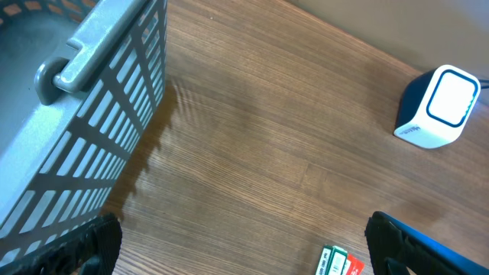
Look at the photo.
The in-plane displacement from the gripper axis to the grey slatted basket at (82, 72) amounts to 0.07 meters to the left and 0.05 meters up.
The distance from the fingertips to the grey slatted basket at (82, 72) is 0.09 meters.
